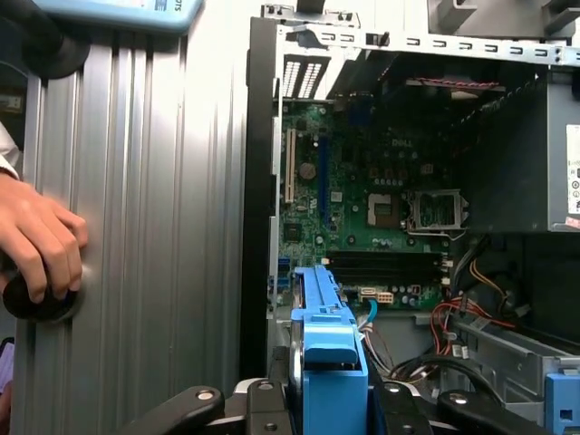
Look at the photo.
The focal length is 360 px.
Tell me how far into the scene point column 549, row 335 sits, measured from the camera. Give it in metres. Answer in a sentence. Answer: The camera sees point column 549, row 335 at a depth of 0.389 m.
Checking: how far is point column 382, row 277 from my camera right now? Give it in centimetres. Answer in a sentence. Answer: Point column 382, row 277 has a depth from the camera of 43.3 cm.
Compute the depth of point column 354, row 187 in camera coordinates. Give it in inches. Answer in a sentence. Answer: Relative to the camera, point column 354, row 187 sits at a depth of 17.3 in.
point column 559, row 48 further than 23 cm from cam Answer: Yes.
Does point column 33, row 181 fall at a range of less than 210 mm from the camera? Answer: No.
